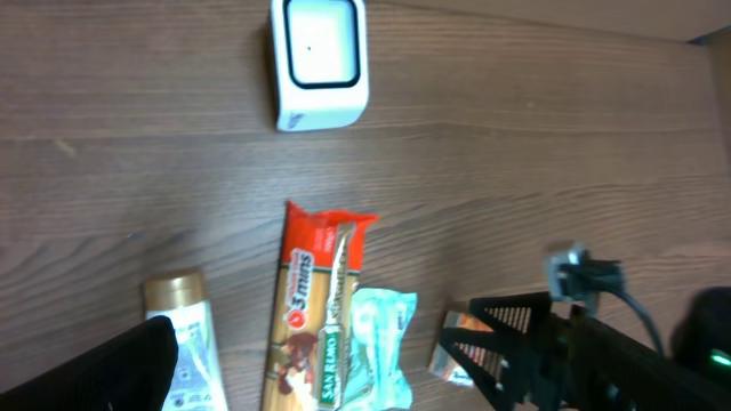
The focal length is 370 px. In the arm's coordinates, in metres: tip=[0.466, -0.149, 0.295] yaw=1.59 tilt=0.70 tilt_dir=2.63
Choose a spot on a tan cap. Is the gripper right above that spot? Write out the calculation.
Tan cap: pixel (174, 289)
Spot straight below the gripper: (247, 275)
Offset right in the picture ≈ -0.063 m
Offset up in the picture ≈ -0.008 m
Picture right, in the arm's axes = (cos(yaw), sin(yaw)) = (cos(1.59), sin(1.59)) = (-0.019, 1.000)
Picture up, in the arm's axes = (-sin(yaw), cos(yaw)) = (-1.000, -0.019)
Move = offset right · picture right + offset up · picture up = -0.063 · (-0.019, 1.000) + (-0.008) · (-1.000, -0.019) = (0.009, -0.063) m
New position = tip + move = (0.466, -0.149) + (0.009, -0.063) = (0.475, -0.212) m
Length of the move = √(0.009² + (-0.063)²) = 0.064 m
Lined up (within 0.02 m)? 0.064 ≥ 0.02, so no
